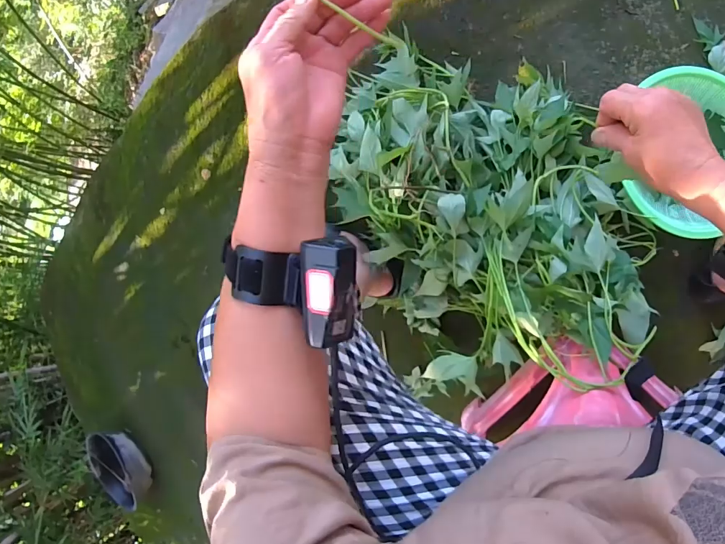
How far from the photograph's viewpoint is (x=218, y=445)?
0.960ft

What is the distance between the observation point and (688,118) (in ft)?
0.799

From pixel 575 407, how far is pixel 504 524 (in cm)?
31.8

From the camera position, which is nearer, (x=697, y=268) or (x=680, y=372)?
(x=697, y=268)

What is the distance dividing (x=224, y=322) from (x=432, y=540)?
19.8cm

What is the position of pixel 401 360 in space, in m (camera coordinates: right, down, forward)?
(0.074, 0.176, 0.873)

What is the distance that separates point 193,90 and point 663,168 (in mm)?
1044

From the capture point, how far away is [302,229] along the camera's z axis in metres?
0.297

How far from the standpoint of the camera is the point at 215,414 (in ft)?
1.019

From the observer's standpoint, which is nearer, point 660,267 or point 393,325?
point 660,267

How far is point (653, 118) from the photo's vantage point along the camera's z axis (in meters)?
0.249

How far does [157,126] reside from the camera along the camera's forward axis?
1.066 metres

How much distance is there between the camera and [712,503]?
0.553 feet

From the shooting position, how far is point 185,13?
1700mm

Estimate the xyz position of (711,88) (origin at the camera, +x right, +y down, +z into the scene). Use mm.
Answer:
(558, -323, 525)

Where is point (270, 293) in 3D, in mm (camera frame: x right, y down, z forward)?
(-62, 14, 290)

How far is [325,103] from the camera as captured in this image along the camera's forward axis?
293 mm

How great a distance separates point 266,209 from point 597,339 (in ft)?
1.452

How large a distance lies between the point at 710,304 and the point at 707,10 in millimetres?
579

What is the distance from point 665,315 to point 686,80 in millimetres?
420
